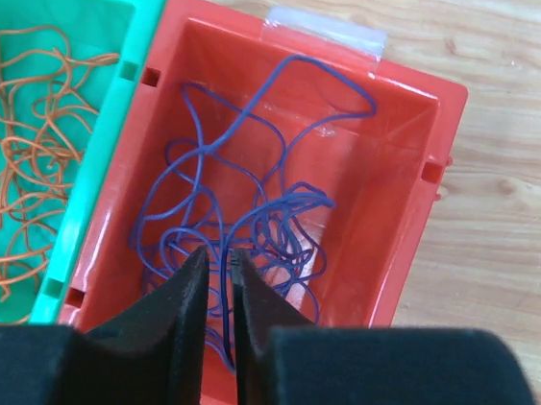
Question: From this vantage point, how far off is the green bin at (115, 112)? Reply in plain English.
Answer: Estimated at 15.6 cm.

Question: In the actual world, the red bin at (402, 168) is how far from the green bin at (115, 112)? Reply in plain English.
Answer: About 11.9 cm apart.

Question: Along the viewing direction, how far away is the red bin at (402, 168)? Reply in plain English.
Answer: The depth is 17.9 cm.

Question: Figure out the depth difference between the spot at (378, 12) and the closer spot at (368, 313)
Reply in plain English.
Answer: About 8.1 cm.

